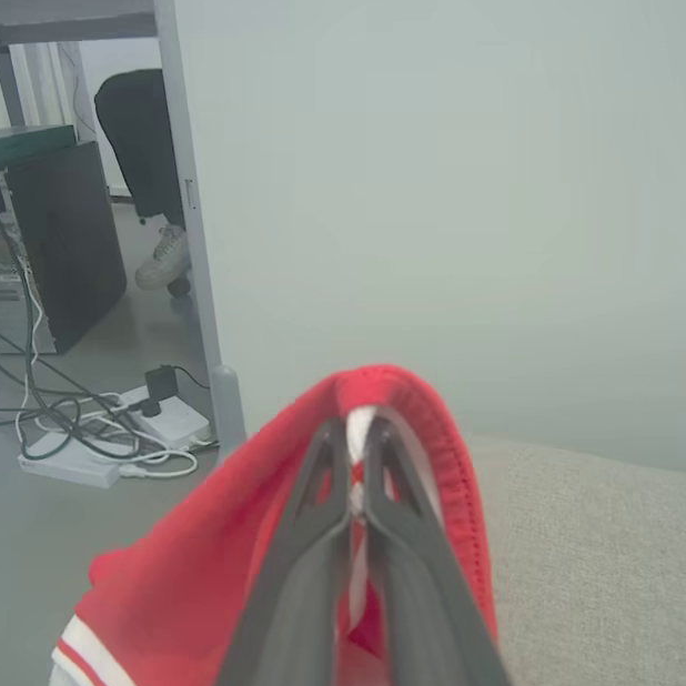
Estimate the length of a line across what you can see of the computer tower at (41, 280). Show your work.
Actual size ≈ 46.1 cm
Opposite edges: (12, 163), (59, 352)
Size in pixels = √((59 − 12)² + (352 − 163)²) = 195 px
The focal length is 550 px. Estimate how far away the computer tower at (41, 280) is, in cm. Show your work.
Distance from the camera = focal length × actual size ÷ size in pixels = 550 × 46.1 ÷ 195 = 130.0 cm
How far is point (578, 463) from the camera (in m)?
0.429
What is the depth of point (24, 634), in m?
0.719
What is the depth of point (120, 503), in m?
0.936
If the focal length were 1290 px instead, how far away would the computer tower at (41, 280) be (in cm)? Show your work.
Distance from the camera = focal length × actual size ÷ size in pixels = 1290 × 46.1 ÷ 195 = 305.0 cm
